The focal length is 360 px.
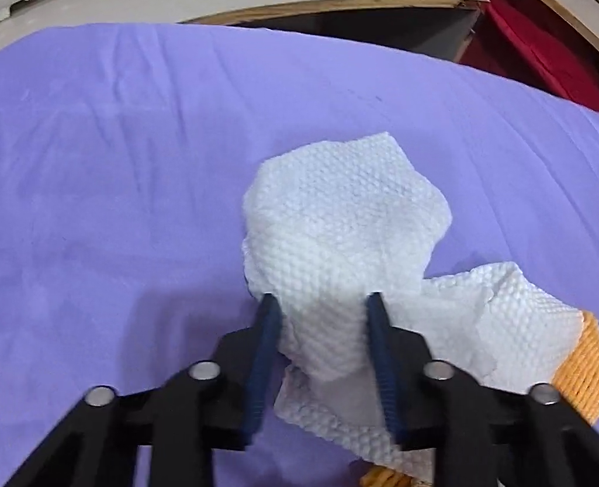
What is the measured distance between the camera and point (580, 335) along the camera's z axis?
0.406 ft

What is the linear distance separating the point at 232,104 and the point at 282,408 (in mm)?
145

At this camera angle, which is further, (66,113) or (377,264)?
(66,113)

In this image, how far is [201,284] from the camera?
137 mm

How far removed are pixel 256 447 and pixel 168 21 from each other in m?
0.317

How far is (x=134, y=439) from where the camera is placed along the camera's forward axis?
2.78 inches

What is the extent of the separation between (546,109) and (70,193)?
0.322 m

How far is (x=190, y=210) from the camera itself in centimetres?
14.9

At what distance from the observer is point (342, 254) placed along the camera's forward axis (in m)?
0.128

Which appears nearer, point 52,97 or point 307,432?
point 307,432

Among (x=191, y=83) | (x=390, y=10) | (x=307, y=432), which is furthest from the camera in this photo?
(x=390, y=10)

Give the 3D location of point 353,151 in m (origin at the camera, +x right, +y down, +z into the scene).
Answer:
(0.025, -0.042, 0.161)

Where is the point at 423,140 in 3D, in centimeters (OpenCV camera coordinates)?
(6.8, -5.5, 18.2)

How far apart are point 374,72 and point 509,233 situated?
125mm

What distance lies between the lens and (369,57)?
20.8 centimetres

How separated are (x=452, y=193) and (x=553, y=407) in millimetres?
129

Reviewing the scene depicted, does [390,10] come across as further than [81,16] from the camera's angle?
Yes

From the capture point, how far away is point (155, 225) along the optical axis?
14.4 cm

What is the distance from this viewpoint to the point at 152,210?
14.7 centimetres

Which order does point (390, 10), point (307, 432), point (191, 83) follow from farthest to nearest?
point (390, 10), point (191, 83), point (307, 432)

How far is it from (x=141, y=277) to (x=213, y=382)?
0.243 ft

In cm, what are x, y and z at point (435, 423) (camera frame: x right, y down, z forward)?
(2.8, 3.9, 6.6)

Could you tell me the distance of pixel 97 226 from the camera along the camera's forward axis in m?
0.140
